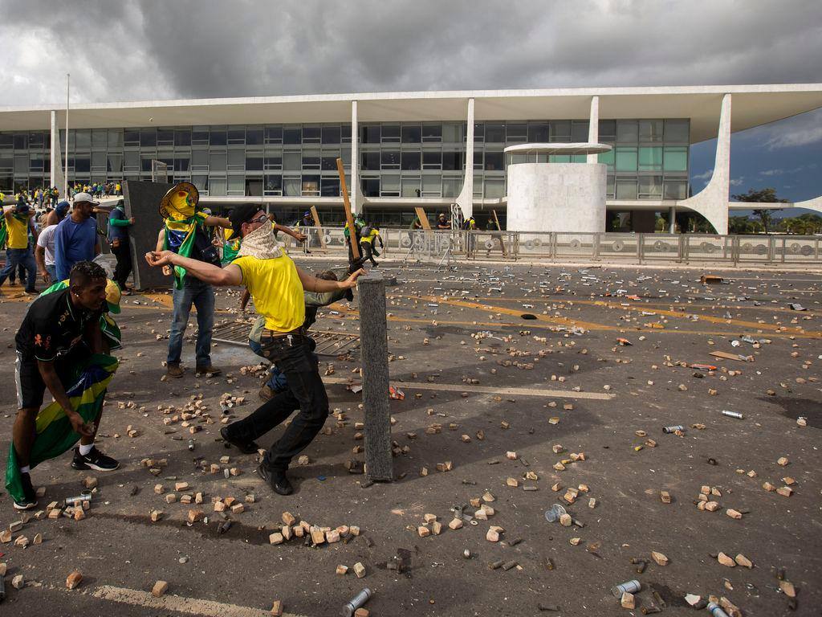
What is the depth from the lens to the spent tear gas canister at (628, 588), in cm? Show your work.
Opposite edges: (612, 591), (641, 584)
Physical size across the view: about 14.2 cm
Apparent size = sqrt((641 - 612)^2 + (591 - 584)^2) = 30 px
Focal length: about 590 px
Distance = focal length * physical size / apparent size = 590 * 14.2 / 30 = 279.3 cm
